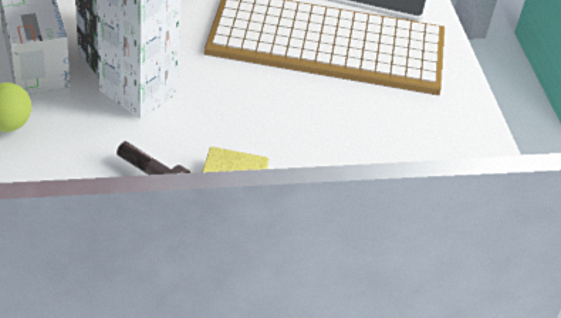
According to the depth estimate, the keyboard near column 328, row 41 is 1.31 m from the camera.
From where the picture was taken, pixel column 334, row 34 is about 1.33 m away.
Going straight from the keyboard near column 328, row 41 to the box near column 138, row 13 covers 0.31 m.
